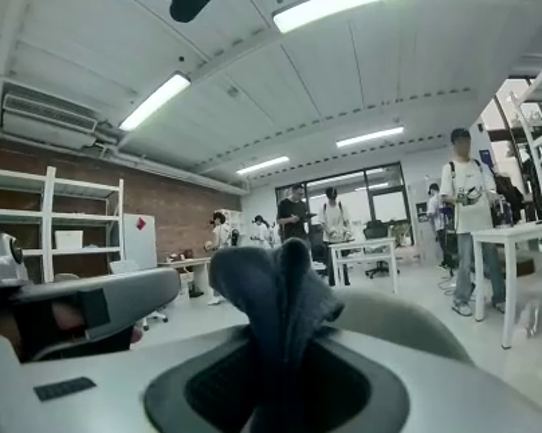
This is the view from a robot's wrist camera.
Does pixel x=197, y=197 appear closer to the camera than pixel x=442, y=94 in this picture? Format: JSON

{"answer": false}

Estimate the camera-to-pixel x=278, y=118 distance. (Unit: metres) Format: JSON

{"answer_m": 3.21}

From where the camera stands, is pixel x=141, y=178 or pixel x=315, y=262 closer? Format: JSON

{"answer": "pixel x=141, y=178"}

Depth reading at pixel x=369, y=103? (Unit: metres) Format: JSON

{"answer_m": 2.85}

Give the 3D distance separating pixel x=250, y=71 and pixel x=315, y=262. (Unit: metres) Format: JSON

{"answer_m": 3.82}

